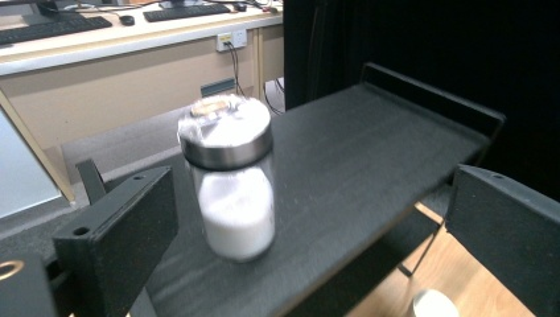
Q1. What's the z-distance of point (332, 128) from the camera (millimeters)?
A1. 417 mm.

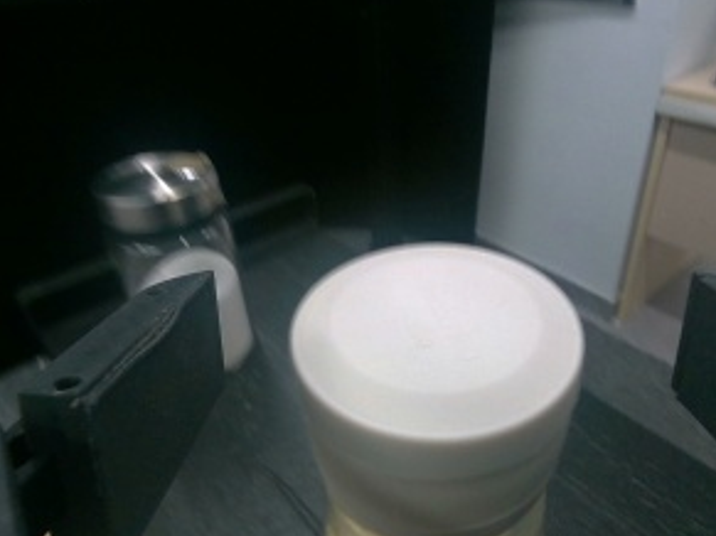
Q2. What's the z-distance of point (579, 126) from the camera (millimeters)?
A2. 1651 mm.

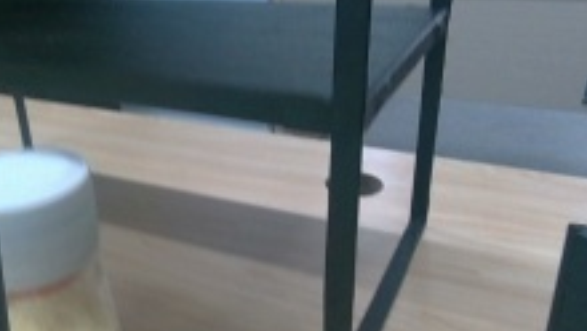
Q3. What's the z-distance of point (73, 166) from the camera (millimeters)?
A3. 204 mm.

